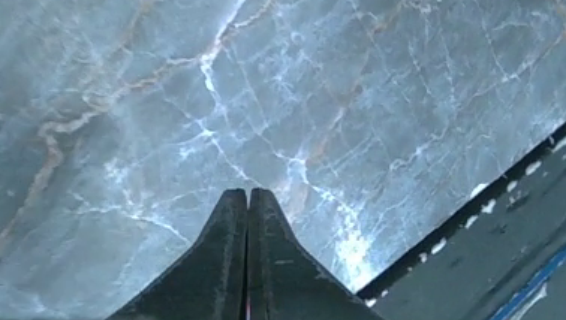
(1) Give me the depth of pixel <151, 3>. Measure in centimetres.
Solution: Pixel <151, 3> has a depth from the camera of 16.8 cm.
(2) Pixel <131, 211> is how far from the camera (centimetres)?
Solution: In camera coordinates, pixel <131, 211> has a depth of 18.0 cm.
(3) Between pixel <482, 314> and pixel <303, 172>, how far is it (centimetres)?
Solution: Taking depth into account, pixel <303, 172> and pixel <482, 314> are 13.8 cm apart.
